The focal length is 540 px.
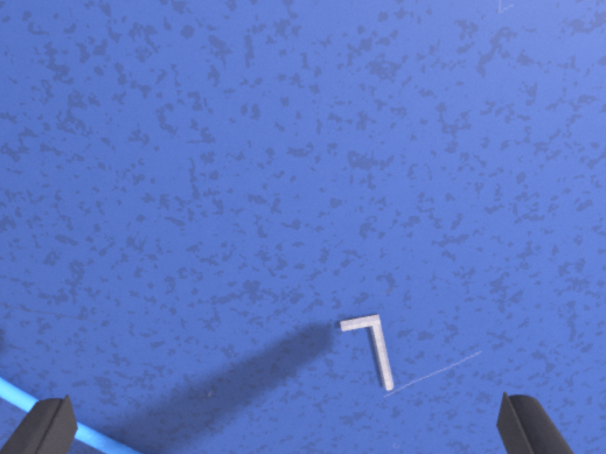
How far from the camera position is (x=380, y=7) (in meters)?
0.136

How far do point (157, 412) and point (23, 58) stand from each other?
0.441 ft

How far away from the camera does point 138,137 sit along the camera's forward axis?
0.501ft

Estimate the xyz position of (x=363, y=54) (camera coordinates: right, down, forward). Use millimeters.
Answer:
(16, -46, 142)

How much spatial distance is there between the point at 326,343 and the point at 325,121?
8.2cm

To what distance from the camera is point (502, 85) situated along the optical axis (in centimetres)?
14.6

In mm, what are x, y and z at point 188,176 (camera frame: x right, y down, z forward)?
(-34, -15, 159)

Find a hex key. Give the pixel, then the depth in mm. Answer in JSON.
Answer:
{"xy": [377, 343], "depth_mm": 188}

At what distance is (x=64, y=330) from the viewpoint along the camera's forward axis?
0.188 m

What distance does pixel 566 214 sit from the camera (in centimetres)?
16.6

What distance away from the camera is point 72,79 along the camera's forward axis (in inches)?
5.69

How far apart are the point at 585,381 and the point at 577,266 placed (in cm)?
5.3

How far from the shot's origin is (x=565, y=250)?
173 millimetres

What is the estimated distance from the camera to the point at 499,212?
16.6cm
